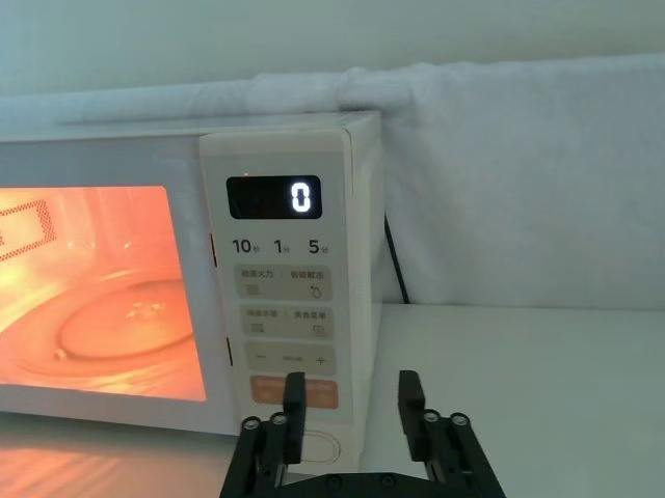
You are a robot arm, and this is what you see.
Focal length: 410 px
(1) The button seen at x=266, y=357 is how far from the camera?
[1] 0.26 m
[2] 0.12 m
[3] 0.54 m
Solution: 1
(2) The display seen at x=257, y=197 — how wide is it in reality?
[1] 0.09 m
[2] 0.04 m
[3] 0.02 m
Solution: 3
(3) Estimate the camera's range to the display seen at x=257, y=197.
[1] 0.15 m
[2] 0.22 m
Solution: 2
